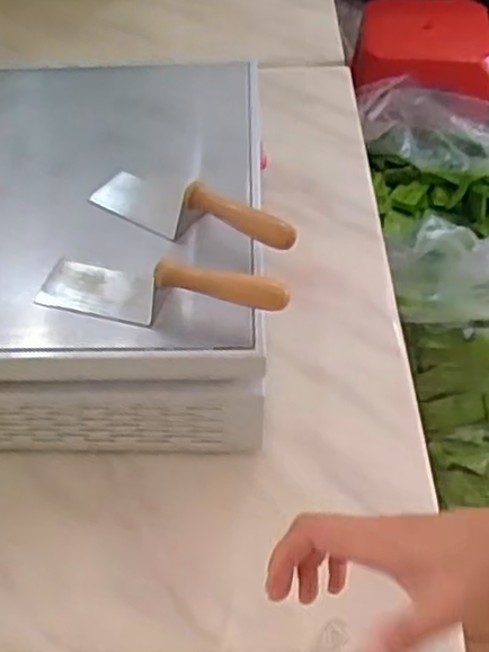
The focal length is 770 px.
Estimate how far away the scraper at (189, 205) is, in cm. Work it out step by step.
Edges: (89, 200), (294, 228)
Physical size: about 16.9 cm
Apparent size = sqrt((294 - 89)^2 + (228 - 200)^2) = 207 px
Distance = focal length * physical size / apparent size = 770 * 16.9 / 207 = 62.9 cm
